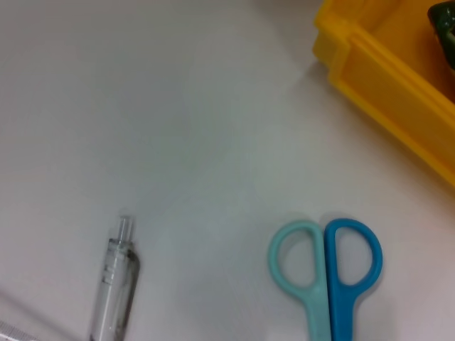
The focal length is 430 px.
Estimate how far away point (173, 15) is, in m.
0.223
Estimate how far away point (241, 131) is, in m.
0.213
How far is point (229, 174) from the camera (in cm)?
20.9
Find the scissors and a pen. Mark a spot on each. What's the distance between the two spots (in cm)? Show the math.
Scissors: at (323, 265), depth ≈ 19.8 cm
Pen: at (115, 288), depth ≈ 19.3 cm
Difference across the image ≈ 9.4 cm
Depth difference = 19.8 - 19.3 = 0.5 cm
Total distance = √(difference across the image² + depth difference²) = √(9.4² + 0.5²) = 9.4 cm
